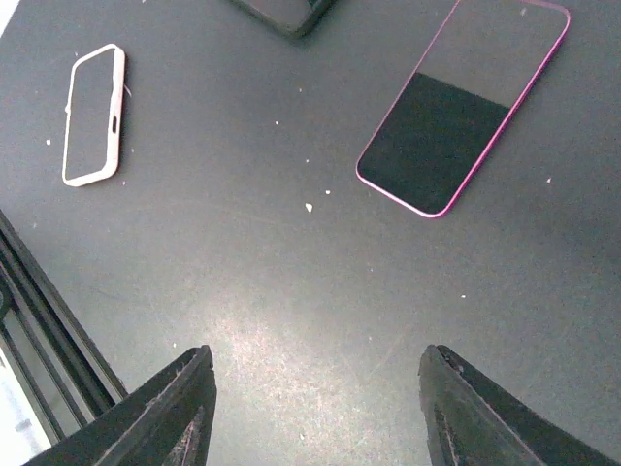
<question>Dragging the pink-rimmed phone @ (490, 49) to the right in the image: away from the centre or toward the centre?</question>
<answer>Away from the centre</answer>
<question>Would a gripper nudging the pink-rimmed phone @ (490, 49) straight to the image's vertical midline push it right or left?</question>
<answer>Left</answer>
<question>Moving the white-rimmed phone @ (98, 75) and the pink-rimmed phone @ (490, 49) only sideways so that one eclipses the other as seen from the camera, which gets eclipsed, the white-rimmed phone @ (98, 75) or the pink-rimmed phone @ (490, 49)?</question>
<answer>The white-rimmed phone</answer>
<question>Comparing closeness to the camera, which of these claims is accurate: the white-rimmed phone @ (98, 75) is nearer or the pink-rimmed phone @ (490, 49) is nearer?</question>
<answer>The pink-rimmed phone is nearer</answer>
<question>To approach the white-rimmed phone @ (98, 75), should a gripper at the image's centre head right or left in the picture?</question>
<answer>Left</answer>
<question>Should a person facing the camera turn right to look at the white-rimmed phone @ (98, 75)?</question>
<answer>Yes</answer>
